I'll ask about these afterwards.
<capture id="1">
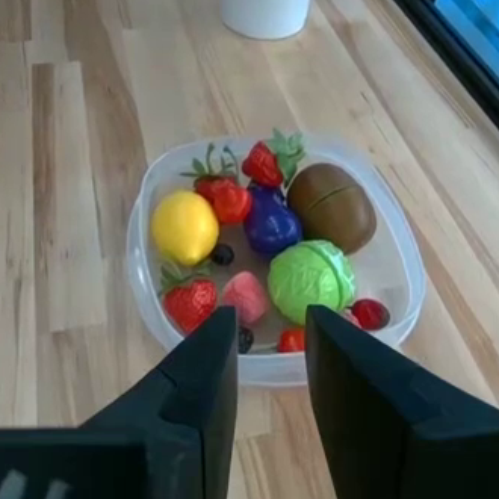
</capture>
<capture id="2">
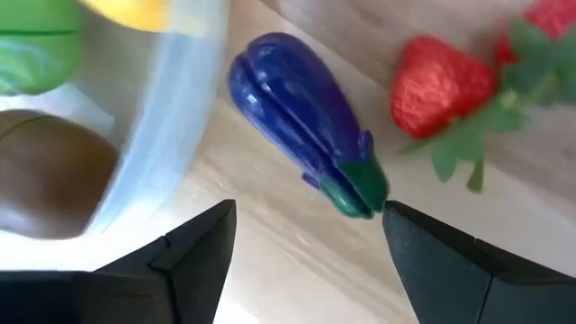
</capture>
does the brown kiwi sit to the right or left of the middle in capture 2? Left.
